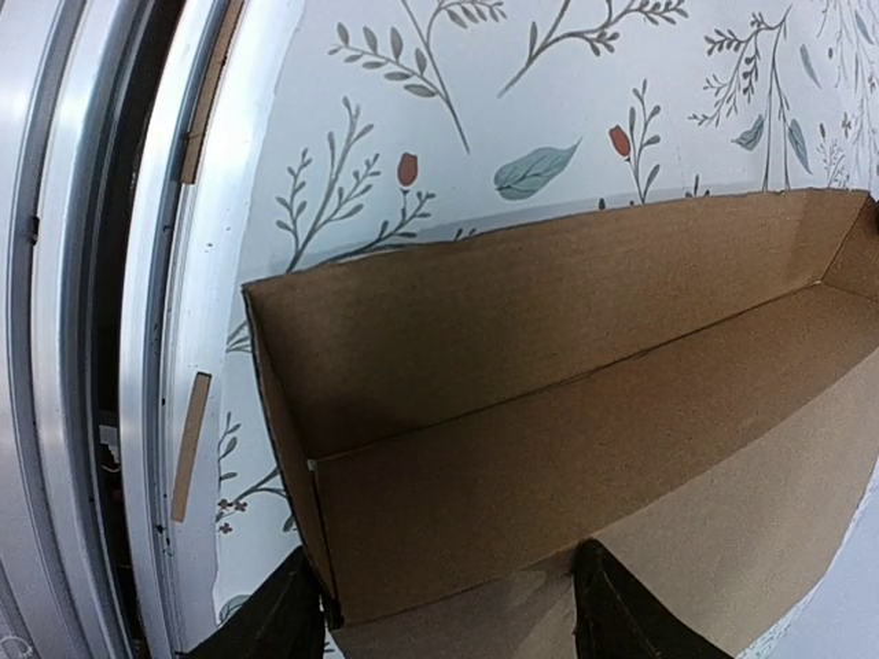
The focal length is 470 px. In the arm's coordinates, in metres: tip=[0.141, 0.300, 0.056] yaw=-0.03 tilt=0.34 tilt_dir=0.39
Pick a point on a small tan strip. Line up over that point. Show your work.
Small tan strip: at (202, 380)
Going straight down, the gripper lands at: (447, 568)
Offset right in the picture ≈ -0.056 m
Offset up in the picture ≈ 0.024 m
Picture right, in the arm's axes = (cos(yaw), sin(yaw)) = (cos(-0.03), sin(-0.03)) = (1.000, -0.030)
Picture up, in the arm's axes = (-sin(yaw), cos(yaw)) = (0.030, 1.000)
Move = offset right × picture right + offset up × picture up = -0.056 × (1.000, -0.030) + 0.024 × (0.030, 1.000) = (-0.055, 0.026) m
Goal = tip + move = (0.141, 0.300) + (-0.055, 0.026) = (0.086, 0.326) m
Length of the move = √((-0.055)² + 0.026²) = 0.061 m
Lined up before the move (within 0.02 m)? 0.061 ≥ 0.02, so no
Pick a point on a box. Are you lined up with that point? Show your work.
Box: at (646, 380)
Going straight down, the gripper lands at: (447, 568)
Offset right in the picture ≈ 0.080 m
Offset up in the picture ≈ 0.018 m
Picture right, in the arm's axes = (cos(yaw), sin(yaw)) = (cos(-0.03), sin(-0.03)) = (1.000, -0.030)
Picture up, in the arm's axes = (-sin(yaw), cos(yaw)) = (0.030, 1.000)
Move = offset right × picture right + offset up × picture up = 0.080 × (1.000, -0.030) + 0.018 × (0.030, 1.000) = (0.081, 0.016) m
Goal = tip + move = (0.141, 0.300) + (0.081, 0.016) = (0.222, 0.316) m
Length of the move = √(0.081² + 0.016²) = 0.083 m
Lined up (within 0.02 m)? 0.083 ≥ 0.02, so no
